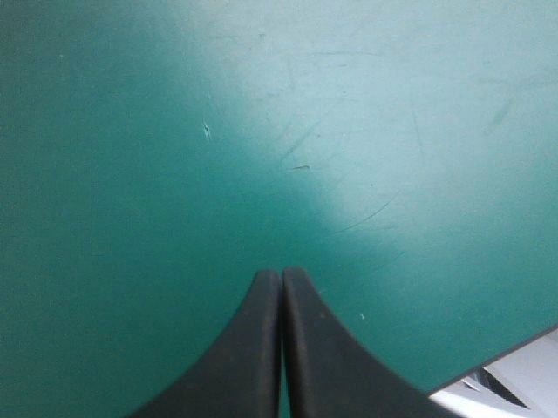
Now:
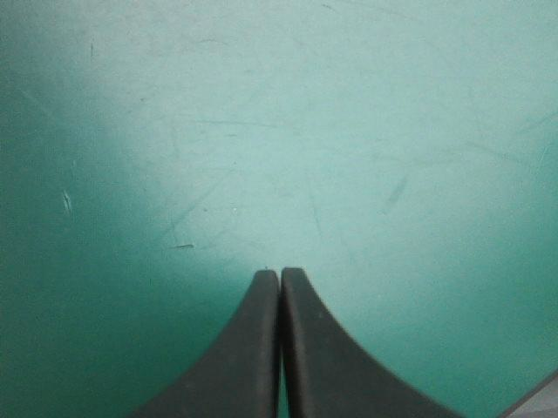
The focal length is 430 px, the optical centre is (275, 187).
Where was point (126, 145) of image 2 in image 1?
[250, 79]
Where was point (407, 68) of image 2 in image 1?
out of view
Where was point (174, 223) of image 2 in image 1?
[293, 147]
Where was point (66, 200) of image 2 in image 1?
[206, 129]
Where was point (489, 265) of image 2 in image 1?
out of view
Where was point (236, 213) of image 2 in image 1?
[346, 138]
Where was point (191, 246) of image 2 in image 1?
[307, 167]
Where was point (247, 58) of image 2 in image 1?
out of view
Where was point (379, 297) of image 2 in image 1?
[476, 212]
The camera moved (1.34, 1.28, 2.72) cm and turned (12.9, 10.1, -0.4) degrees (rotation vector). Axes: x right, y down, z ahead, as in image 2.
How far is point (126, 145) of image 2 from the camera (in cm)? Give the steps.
Match in image 1: (250, 79)
Lens distortion: small
With the camera's turn undone = (250, 79) rotated by (-12.9, -10.1, 0.4) degrees = (174, 176)
Parallax in x = 174 - 126 = 48 px
Pixels from centre = 174 - 275 = -101 px
Depth = (focal length * move right - pixels from centre * move ahead) / parallax = (430 * 1.34 - (-101) * 2.72) / 48 = (576.2 - (-274.72)) / 48 = 850.92 / 48 = 17.7 cm
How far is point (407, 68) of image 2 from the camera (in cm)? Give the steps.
Match in image 1: out of view, so can't triangulate
Depth ≈ 20.8 cm
